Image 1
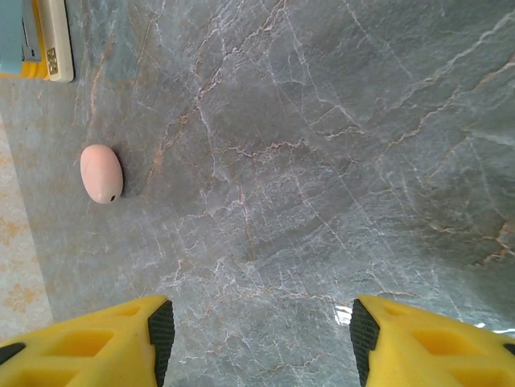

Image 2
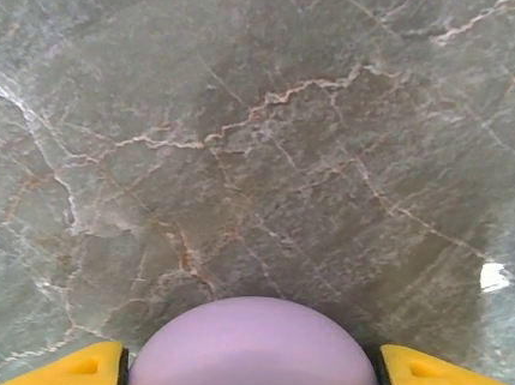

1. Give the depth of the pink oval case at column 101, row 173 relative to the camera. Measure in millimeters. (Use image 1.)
244 mm.
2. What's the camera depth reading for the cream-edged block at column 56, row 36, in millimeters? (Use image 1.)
276 mm.
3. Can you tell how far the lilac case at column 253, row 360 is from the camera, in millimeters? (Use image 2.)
72 mm.
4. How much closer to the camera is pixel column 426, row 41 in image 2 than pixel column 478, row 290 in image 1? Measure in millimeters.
22 mm.
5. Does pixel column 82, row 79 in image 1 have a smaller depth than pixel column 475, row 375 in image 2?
Nope.
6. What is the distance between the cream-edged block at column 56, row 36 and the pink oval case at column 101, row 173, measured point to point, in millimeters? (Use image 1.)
140 mm.
